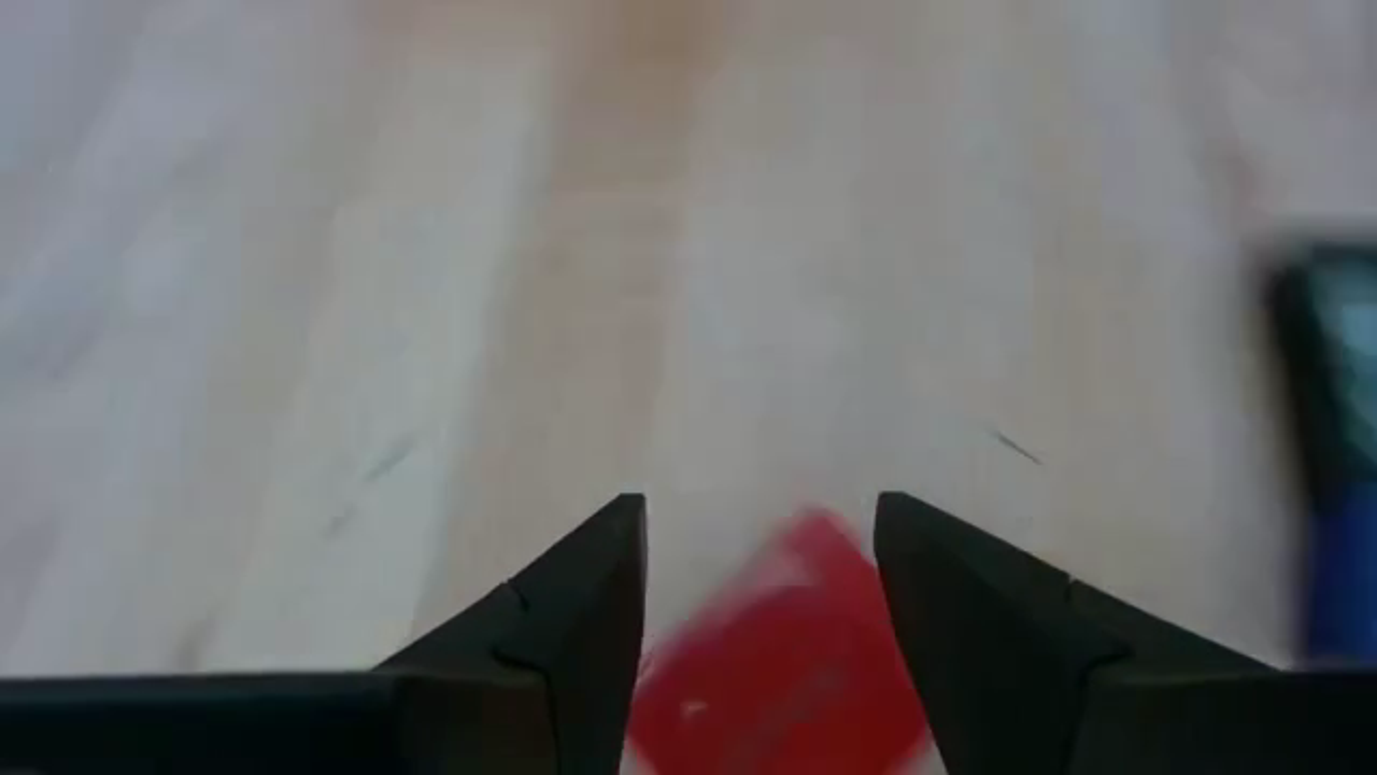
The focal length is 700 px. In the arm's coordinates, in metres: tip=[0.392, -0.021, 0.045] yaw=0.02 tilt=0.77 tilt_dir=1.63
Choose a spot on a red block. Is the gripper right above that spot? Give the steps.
Red block: pixel (771, 689)
Spot straight below the gripper: (751, 571)
Offset right in the picture ≈ 0.003 m
Offset up in the picture ≈ -0.024 m
Picture right, in the arm's axes = (cos(yaw), sin(yaw)) = (cos(0.02), sin(0.02)) = (1.000, 0.020)
Picture up, in the arm's axes = (-sin(yaw), cos(yaw)) = (-0.020, 1.000)
Move = offset right × picture right + offset up × picture up = 0.003 × (1.000, 0.020) + (-0.024) × (-0.020, 1.000) = (0.003, -0.024) m
Target = tip + move = (0.392, -0.021) + (0.003, -0.024) = (0.395, -0.045) m
Distance to move = √(0.003² + (-0.024)²) = 0.024 m
Lined up (within 0.02 m)? 0.024 ≥ 0.02, so no
